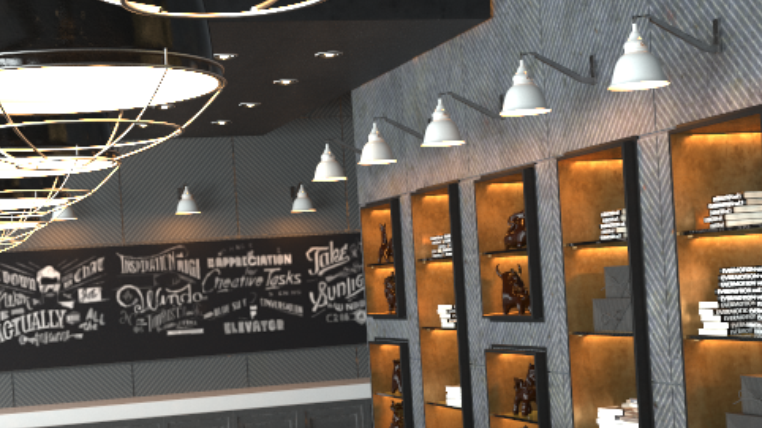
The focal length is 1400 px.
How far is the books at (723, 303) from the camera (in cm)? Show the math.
Edge pixels: (697, 304), (755, 300)
Physical size ≈ 24.3 cm
Size in pixels = √((755 - 697)² + (304 - 300)²) = 58 px
Distance from the camera = focal length × physical size / size in pixels = 1400 × 24.3 / 58 = 586.6 cm
